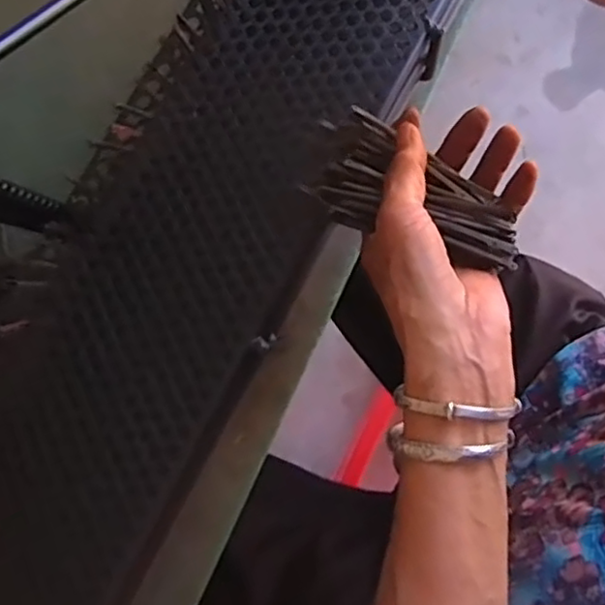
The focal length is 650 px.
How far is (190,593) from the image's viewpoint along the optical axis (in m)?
0.461

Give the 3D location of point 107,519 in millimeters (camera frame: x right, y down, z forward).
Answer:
(-105, 115, 392)

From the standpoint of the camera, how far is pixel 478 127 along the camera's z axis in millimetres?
353

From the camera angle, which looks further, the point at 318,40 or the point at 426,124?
the point at 426,124

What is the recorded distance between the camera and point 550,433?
1.530ft

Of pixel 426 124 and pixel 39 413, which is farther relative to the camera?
pixel 426 124

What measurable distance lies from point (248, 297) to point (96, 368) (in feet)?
0.320

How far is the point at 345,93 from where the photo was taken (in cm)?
37.6

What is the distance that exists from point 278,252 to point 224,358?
67 millimetres

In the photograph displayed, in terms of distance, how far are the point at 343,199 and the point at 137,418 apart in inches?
6.75

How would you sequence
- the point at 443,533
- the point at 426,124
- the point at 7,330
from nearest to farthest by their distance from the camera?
the point at 443,533
the point at 7,330
the point at 426,124

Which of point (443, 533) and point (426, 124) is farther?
point (426, 124)

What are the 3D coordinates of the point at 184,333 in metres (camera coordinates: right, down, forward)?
(-0.066, 0.015, 0.384)

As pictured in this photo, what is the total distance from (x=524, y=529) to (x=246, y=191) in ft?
0.883

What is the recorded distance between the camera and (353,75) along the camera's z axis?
14.84 inches

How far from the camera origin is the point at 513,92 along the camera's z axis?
3.323ft

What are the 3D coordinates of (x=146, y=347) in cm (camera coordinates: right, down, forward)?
(-8.9, 2.3, 39.3)

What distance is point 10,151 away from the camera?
487 millimetres

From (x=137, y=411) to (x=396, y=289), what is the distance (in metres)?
0.174

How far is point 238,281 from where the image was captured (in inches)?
14.99

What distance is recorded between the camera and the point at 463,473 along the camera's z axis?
0.995ft

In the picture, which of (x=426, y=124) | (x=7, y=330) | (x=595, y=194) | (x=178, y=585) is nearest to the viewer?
(x=7, y=330)

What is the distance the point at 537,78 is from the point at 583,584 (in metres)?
0.866
